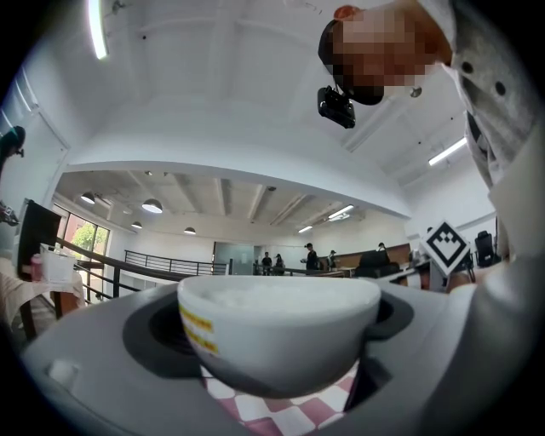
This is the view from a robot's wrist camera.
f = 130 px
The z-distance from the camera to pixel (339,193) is 188.9 centimeters.
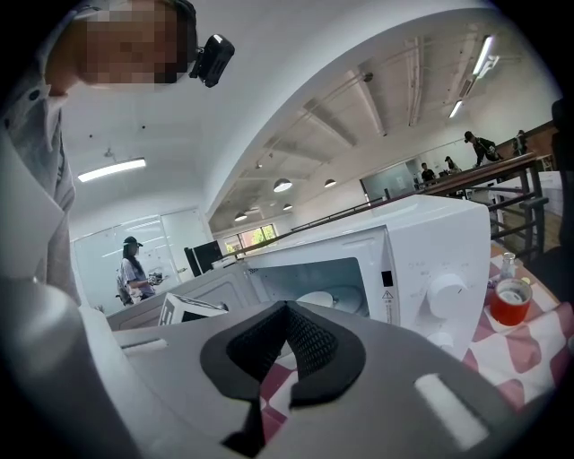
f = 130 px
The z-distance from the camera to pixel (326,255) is 18.6 centimeters.
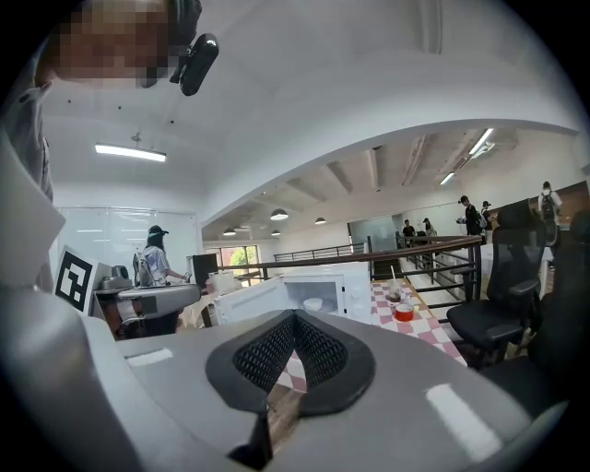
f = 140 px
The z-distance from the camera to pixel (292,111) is 168.3 centimeters.
